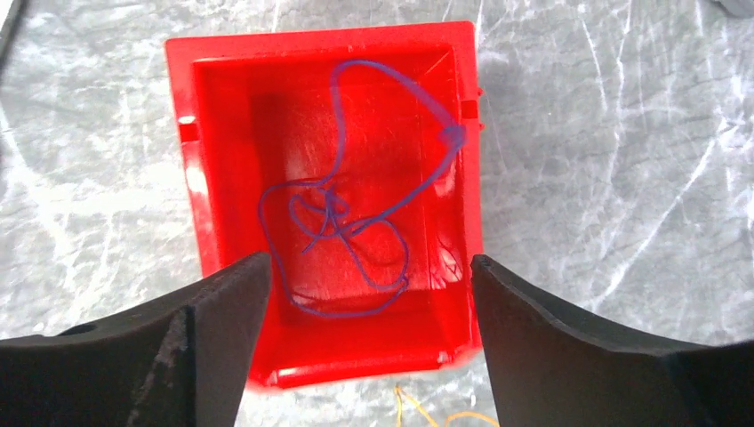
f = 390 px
Question: Relative to my fingertips, how far to the side is the red bin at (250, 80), in cm? Round it. Write numbers in words.
Answer: left by six centimetres

Question: In gripper-forward terms, how far away is the red bin from the tips, in cm? Round it. Write numbers in words.
Answer: eight centimetres

